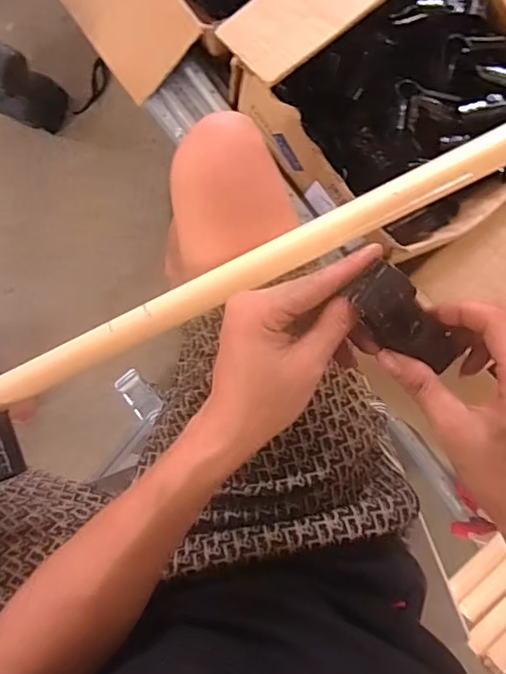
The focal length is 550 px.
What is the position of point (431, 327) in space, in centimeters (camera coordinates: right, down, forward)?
(11.1, -0.6, 35.3)

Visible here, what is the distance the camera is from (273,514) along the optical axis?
0.460m

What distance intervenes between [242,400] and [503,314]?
15.8cm

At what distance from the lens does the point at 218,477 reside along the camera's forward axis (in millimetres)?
352

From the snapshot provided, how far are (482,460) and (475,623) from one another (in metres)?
0.453

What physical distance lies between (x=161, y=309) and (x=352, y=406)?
7.17 inches

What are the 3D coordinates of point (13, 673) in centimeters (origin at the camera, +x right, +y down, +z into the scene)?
(-14.6, 20.6, 33.2)

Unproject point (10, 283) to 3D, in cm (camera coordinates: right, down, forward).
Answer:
(-43.6, -9.7, 96.6)

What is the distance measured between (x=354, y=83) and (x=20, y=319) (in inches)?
26.71

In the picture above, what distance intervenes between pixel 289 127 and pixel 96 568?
1.754 feet

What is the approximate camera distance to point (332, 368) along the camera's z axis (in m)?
0.471

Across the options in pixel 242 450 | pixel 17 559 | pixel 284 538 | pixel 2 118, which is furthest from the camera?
pixel 2 118

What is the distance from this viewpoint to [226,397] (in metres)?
0.339

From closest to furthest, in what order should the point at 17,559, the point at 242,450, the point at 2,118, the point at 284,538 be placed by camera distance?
the point at 242,450 → the point at 284,538 → the point at 17,559 → the point at 2,118

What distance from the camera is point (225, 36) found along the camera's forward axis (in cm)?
66.7

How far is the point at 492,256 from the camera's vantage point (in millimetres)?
702

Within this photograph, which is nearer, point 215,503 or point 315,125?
point 215,503

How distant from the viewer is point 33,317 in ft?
3.220

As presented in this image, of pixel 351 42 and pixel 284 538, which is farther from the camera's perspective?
pixel 351 42

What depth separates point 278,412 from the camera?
1.107ft

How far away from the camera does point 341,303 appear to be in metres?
0.337

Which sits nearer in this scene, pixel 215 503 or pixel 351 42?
pixel 215 503

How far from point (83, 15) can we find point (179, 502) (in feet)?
2.232
